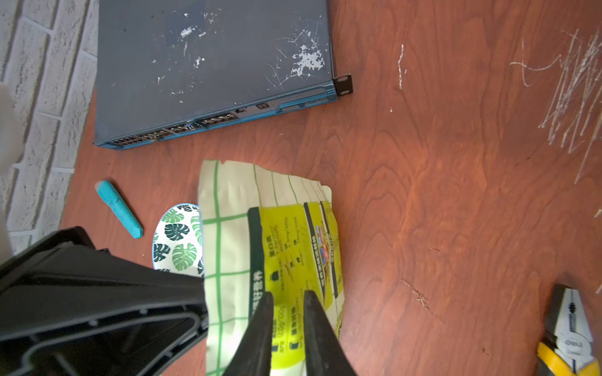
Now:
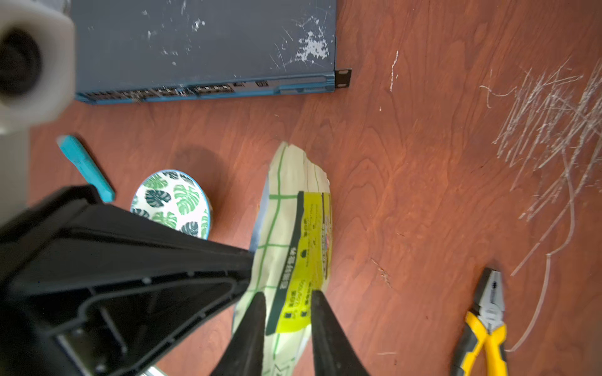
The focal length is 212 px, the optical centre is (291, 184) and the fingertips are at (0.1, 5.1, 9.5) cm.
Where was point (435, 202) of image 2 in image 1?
[473, 207]
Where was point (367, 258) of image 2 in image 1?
[397, 280]
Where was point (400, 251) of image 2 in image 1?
[437, 269]
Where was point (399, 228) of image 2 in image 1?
[432, 241]
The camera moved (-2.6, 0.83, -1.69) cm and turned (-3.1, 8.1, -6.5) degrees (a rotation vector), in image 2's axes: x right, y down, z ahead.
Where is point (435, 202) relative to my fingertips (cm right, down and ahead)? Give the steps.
Match in image 1: (473, 207)
Lens distortion: small
Without the rotation = (473, 207) rotated by (3.1, -8.1, 6.5) degrees = (423, 210)
Shift in x = 423 - 435 = -12 px
Pixels from centre = 423 - 291 = 132 px
Depth = (focal length * move right - pixels from centre * move ahead) / shift = (212 * (-2.6) - 132 * (-1.69)) / (-12) = (-551.2 - (-223.08)) / (-12) = -328.12 / (-12) = 27.3 cm
Right of the camera: about 18.7 cm
Down from the camera: about 2.2 cm
From the fingertips = (right, down, depth) - fingertips = (18.7, 2.2, 27.3) - (0.1, 5.1, 9.5) = (18.6, -2.9, 17.8) cm
Is that point where the fingertips would close? no
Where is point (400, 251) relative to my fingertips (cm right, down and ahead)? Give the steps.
Match in image 1: (437, 269)
Lens distortion: small
Without the rotation = (437, 269) rotated by (3.1, -8.1, 6.5) degrees = (386, 263)
Shift in x = 386 - 400 = -14 px
Pixels from centre = 386 - 291 = 95 px
Depth = (focal length * move right - pixels from centre * move ahead) / shift = (212 * (-2.6) - 95 * (-1.69)) / (-14) = (-551.2 - (-160.55)) / (-14) = -390.65 / (-14) = 27.9 cm
Right of the camera: about 14.5 cm
Down from the camera: about 8.3 cm
From the fingertips = (right, down, depth) - fingertips = (14.5, 8.3, 27.9) - (0.1, 5.1, 9.5) = (14.4, 3.2, 18.4) cm
Is that point where the fingertips would close? no
